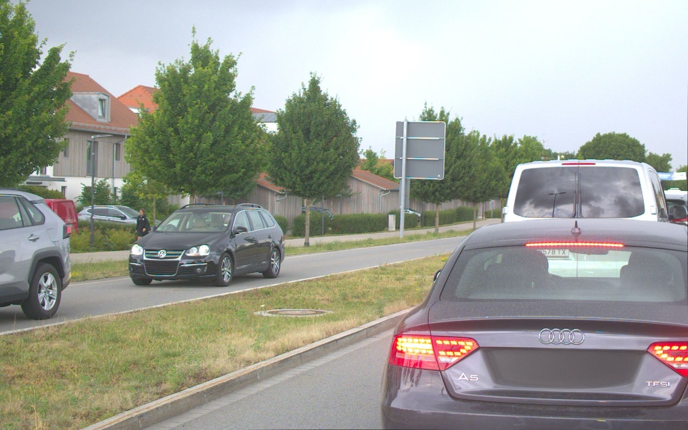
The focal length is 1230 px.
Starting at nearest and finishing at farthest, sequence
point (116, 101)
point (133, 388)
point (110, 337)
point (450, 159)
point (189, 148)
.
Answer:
point (133, 388), point (110, 337), point (189, 148), point (450, 159), point (116, 101)

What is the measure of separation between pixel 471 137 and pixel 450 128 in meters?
12.3

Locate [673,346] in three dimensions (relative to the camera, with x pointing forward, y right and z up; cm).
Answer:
(502, 136, -55)

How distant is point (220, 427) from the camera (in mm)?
8331

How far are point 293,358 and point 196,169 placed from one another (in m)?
27.8

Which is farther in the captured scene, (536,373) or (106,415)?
(106,415)

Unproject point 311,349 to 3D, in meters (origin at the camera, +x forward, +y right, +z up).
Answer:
(11.63, -0.29, -1.31)

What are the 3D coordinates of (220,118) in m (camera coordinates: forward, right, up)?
(38.37, -3.78, 2.88)

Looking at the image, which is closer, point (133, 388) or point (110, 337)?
point (133, 388)

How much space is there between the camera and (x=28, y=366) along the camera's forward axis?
1051 centimetres

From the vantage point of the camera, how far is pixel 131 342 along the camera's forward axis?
12136 millimetres

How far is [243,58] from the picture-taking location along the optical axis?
3967 cm

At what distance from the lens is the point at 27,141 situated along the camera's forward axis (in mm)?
26676

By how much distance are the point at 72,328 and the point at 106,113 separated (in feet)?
216

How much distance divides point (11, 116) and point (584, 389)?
22.8 meters

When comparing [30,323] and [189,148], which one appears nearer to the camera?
[30,323]

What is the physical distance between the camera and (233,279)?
21.5 metres

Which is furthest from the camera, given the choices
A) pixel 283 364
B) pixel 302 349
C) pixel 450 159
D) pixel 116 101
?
pixel 116 101

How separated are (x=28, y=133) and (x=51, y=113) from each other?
0.76 meters

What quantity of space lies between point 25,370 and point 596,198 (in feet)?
21.8

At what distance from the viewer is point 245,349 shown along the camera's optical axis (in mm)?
11561

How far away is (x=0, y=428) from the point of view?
7.81 meters

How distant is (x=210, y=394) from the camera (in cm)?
913
